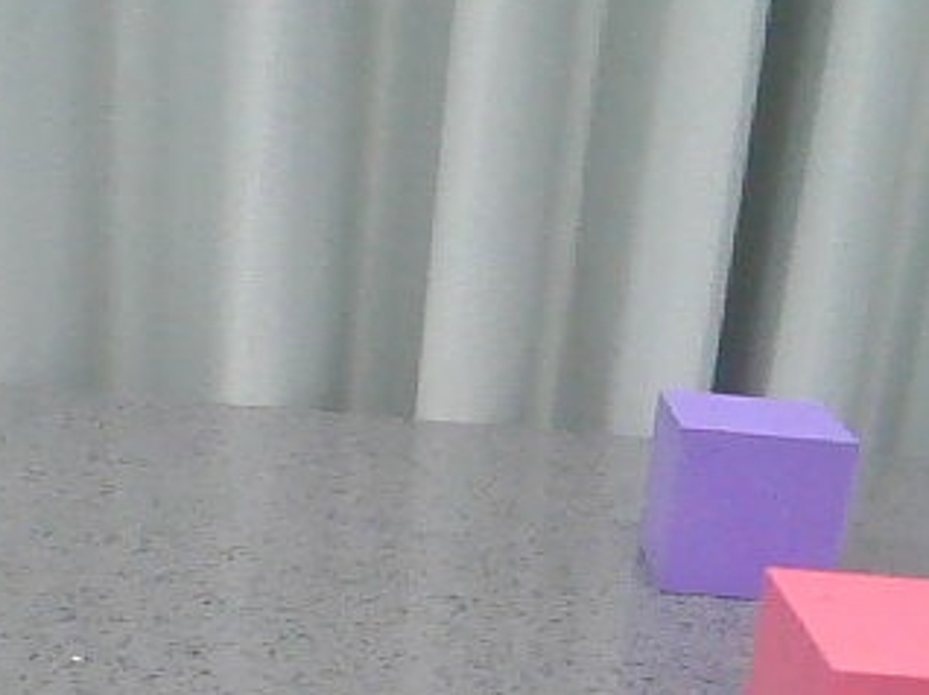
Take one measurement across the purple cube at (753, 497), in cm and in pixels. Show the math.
Actual span ≈ 6.7 cm
Edge pixels: (649, 488), (844, 505)
Span in the image = √((844 - 649)² + (505 - 488)²) = 196 px
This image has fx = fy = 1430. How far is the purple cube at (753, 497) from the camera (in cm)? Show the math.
Depth = focal length · actual span / span in the image = 1430 · 6.7 / 196 = 48.9 cm
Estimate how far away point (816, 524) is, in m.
0.491
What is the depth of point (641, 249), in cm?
70.3
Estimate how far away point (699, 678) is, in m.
0.428
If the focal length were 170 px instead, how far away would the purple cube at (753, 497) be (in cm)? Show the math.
Depth = focal length · actual span / span in the image = 170 · 6.7 / 196 = 5.8 cm
